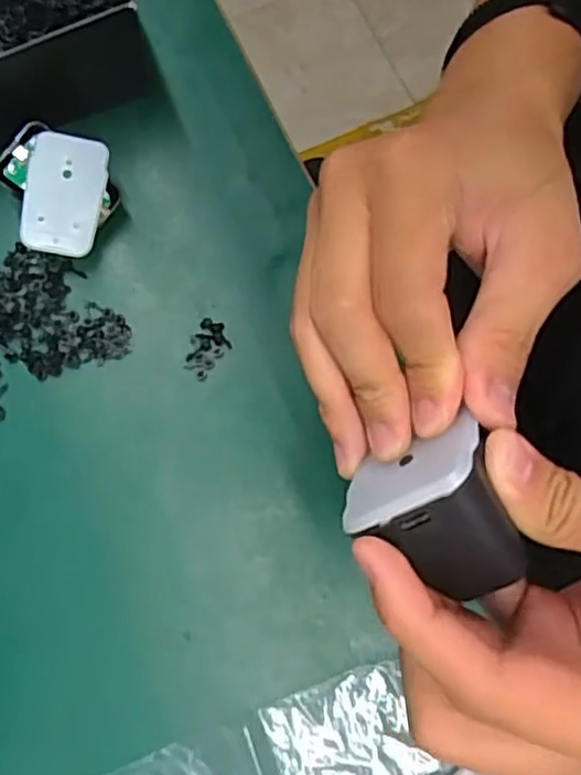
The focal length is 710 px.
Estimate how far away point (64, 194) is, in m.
0.411
